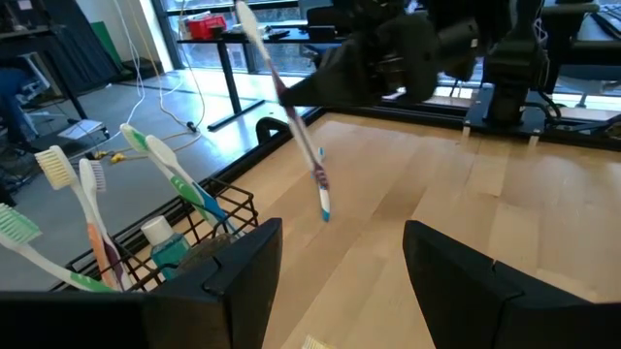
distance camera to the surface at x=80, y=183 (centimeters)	25.2
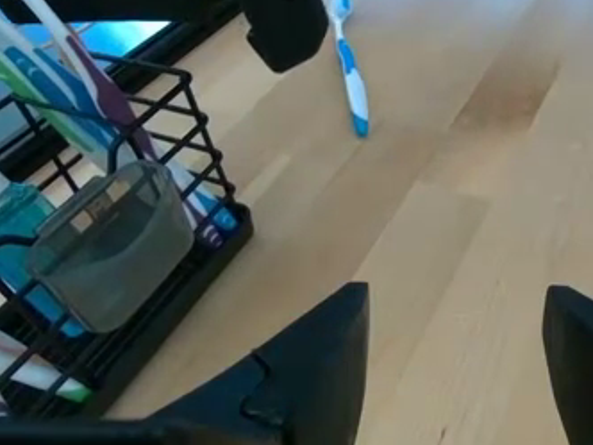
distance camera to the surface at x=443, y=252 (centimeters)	29.6
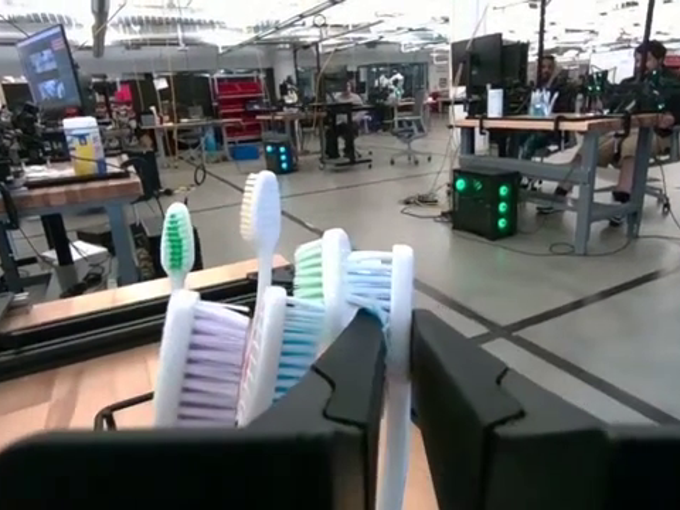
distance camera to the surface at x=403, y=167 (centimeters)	579.5
